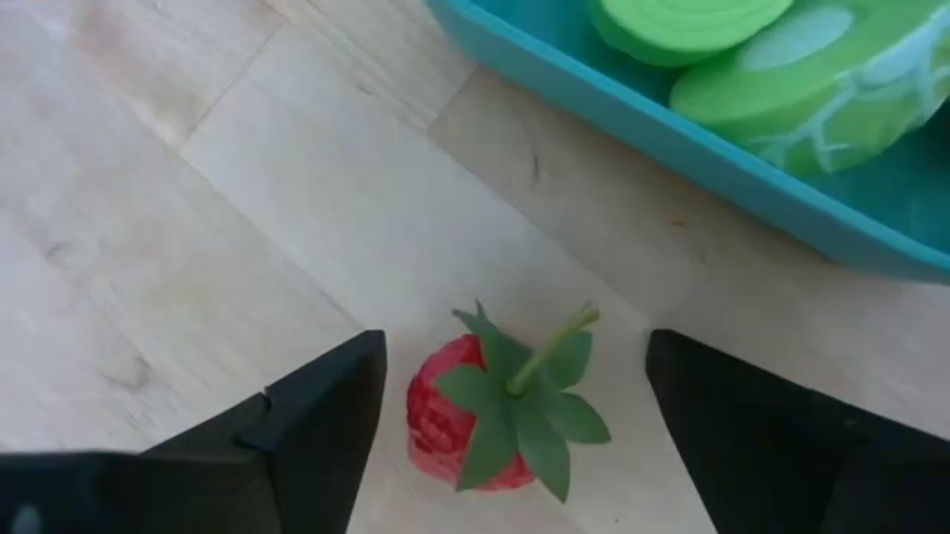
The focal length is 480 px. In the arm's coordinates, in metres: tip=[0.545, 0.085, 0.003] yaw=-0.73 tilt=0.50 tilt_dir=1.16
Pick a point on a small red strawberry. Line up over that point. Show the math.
Small red strawberry: at (496, 420)
Spot straight below the gripper: (523, 355)
Offset right in the picture: about -0.003 m
Offset up in the picture: about -0.010 m
Picture right, in the arm's axes = (cos(yaw), sin(yaw)) = (cos(-0.73), sin(-0.73)) = (0.745, -0.667)
Picture up, in the arm's axes = (-sin(yaw), cos(yaw)) = (0.667, 0.745)
Move = offset right * picture right + offset up * picture up = -0.003 * (0.745, -0.667) + (-0.010) * (0.667, 0.745) = (-0.009, -0.005) m
Target = tip + move = (0.545, 0.085) + (-0.009, -0.005) = (0.536, 0.080) m
Length of the move = sqrt((-0.009)^2 + (-0.005)^2) = 0.010 m
Lined up already (within 0.02 m)? 0.010 < 0.02, so yes
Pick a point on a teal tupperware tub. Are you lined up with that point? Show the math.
Teal tupperware tub: at (866, 195)
Spot straight below the gripper: (523, 355)
Offset right in the picture: about 0.073 m
Offset up in the picture: about 0.033 m
Picture right, in the arm's axes = (cos(yaw), sin(yaw)) = (cos(-0.73), sin(-0.73)) = (0.745, -0.667)
Picture up, in the arm's axes = (-sin(yaw), cos(yaw)) = (0.667, 0.745)
Move = offset right * picture right + offset up * picture up = 0.073 * (0.745, -0.667) + 0.033 * (0.667, 0.745) = (0.076, -0.024) m
Target = tip + move = (0.545, 0.085) + (0.076, -0.024) = (0.621, 0.061) m
Length of the move = sqrt(0.076^2 + (-0.024)^2) = 0.080 m
Lined up (within 0.02 m)? 0.080 >= 0.02, so no
